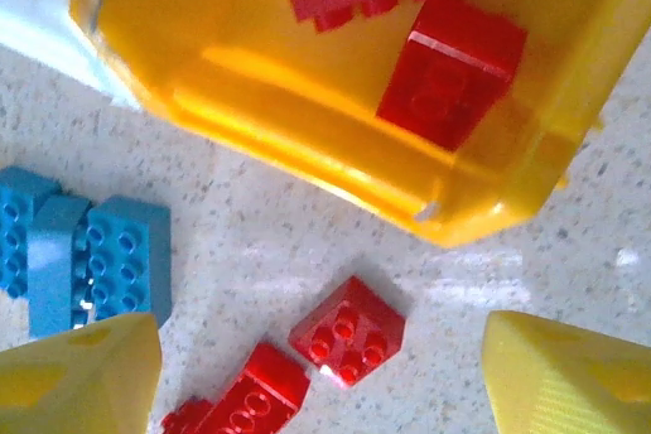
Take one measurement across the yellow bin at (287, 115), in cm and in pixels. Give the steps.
Real size ≈ 12.5 cm
Opposite edges: (93, 46), (637, 46)
Size in pixels = 637 - 93 = 544 px
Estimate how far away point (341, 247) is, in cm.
21.4
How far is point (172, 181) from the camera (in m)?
0.23
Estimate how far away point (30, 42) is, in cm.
17.7
